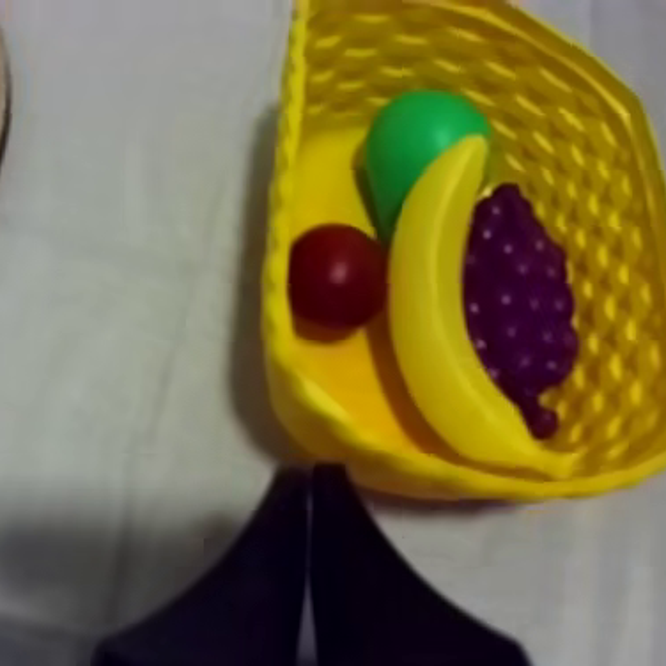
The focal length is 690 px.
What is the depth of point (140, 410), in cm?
27.7
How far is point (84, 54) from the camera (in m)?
0.33
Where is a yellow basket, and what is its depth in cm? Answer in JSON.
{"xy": [372, 50], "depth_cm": 30.1}
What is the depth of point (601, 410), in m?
0.29
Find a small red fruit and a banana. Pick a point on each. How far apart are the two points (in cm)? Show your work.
Small red fruit: pixel (339, 259), depth: about 27.7 cm
Banana: pixel (468, 410), depth: about 26.7 cm
Gap across the image: about 7.9 cm
Depth gap = 27.7 - 26.7 = 1.0 cm
Distance = sqrt(gap across the image^2 + depth gap^2) = sqrt(7.9^2 + 1.0^2) = 8.0 cm
